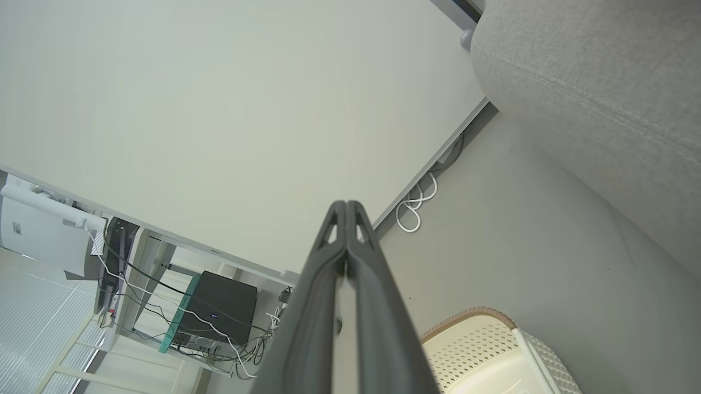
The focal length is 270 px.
Prompt: What is the direct line distance between the seat at column 602, row 98 and the basket at column 481, row 350? [inches] Answer in a sentence.
Response: That's roughly 17 in.

Prompt: I'm wondering how far point column 629, row 161 is from point column 246, row 312. [inches] Tell me briefly.
Response: Just about 95 in.

Prompt: For my depth test, please say which of the seat at column 602, row 98 and the basket at column 481, row 350 is the farther object. Answer in a sentence.
Response: That's the basket.

